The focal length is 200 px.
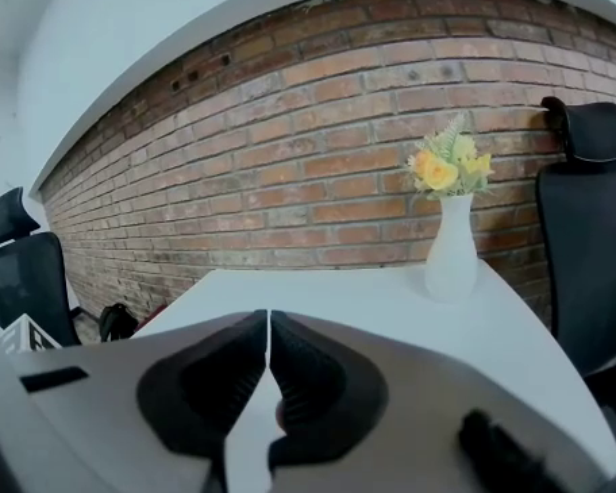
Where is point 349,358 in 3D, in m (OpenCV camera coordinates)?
(0.016, 0.041, 0.074)

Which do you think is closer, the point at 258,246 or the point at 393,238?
the point at 393,238

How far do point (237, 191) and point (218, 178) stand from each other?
7.3cm

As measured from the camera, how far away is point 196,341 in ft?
0.24

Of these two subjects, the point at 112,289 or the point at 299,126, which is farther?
the point at 112,289

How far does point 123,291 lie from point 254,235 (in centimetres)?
104.7

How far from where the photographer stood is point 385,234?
20.32 inches

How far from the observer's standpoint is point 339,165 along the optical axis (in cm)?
46.8

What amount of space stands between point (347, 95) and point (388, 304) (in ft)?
1.53

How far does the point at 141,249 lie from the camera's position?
73.8 cm

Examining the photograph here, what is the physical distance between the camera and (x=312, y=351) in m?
0.08

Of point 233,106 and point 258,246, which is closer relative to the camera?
point 233,106

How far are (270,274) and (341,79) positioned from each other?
55.1 cm

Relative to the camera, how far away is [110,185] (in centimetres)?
64.5

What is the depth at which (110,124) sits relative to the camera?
51.9cm

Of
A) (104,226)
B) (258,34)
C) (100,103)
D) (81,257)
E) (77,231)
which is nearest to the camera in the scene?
(258,34)

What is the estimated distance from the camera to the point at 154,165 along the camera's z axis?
558 millimetres

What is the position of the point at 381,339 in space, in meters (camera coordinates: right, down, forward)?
(0.033, 0.041, 0.089)

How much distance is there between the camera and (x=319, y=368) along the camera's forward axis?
0.08 meters

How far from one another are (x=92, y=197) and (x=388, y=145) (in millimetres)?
1375

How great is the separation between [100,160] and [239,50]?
852 millimetres

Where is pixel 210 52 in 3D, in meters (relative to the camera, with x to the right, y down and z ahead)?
(-0.258, -0.551, 0.376)

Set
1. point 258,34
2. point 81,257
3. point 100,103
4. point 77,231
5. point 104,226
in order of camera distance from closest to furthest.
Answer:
point 258,34, point 100,103, point 104,226, point 77,231, point 81,257
